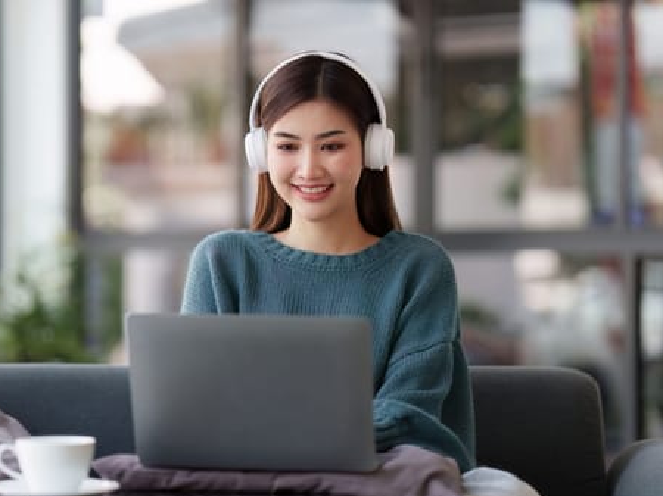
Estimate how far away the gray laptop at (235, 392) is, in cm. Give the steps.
Opposite edges: (129, 389), (373, 394)
True size: about 31.4 cm
Size in pixels = sqrt((373 - 129)^2 + (394 - 389)^2) = 244 px
Focal length: about 2450 px
Depth = focal length * true size / size in pixels = 2450 * 31.4 / 244 = 315.3 cm
